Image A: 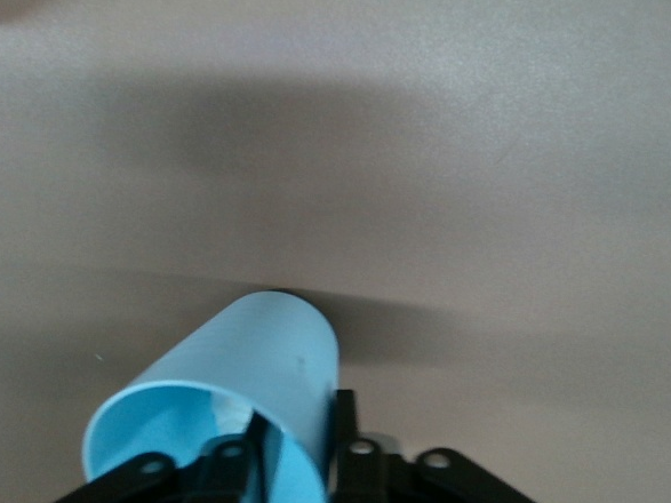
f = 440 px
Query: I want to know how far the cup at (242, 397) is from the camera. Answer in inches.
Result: 4.6
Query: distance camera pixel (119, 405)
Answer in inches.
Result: 5.4
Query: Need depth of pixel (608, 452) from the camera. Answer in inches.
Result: 8.5
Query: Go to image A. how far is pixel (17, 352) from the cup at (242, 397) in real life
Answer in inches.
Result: 6.8
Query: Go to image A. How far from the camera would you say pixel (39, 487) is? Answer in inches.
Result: 9.9
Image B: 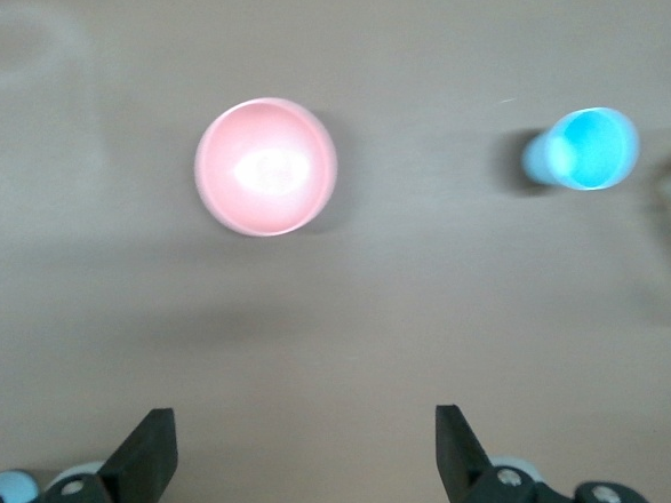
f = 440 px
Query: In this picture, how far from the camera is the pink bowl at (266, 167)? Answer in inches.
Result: 19.1
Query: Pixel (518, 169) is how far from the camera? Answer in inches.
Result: 19.5
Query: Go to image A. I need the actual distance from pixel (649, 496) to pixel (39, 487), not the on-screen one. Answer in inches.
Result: 13.0
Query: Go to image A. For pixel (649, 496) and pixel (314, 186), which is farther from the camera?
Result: pixel (649, 496)
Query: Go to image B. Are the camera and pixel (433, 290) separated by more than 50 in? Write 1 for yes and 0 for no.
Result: 0
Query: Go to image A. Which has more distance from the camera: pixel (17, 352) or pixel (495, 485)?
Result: pixel (17, 352)
